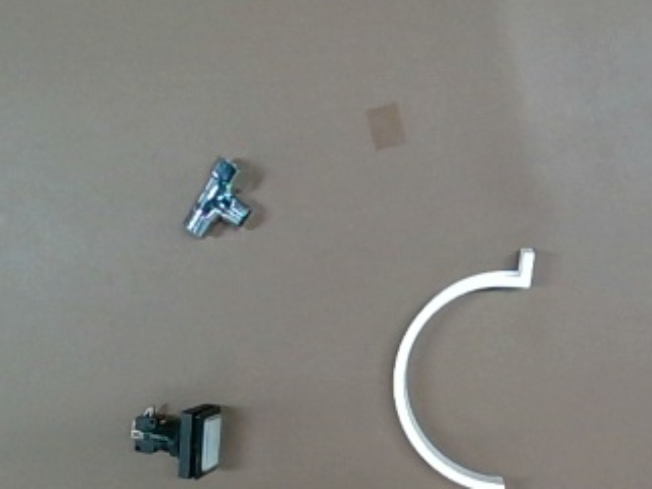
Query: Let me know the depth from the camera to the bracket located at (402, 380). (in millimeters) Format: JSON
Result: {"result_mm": 560}
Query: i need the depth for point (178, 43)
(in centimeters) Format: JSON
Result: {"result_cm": 60.5}
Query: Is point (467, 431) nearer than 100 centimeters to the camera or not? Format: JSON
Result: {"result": true}
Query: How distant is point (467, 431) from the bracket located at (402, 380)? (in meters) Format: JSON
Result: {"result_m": 0.067}
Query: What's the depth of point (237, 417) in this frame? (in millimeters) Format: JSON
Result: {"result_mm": 601}
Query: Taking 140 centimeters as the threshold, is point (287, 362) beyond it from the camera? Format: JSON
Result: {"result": false}
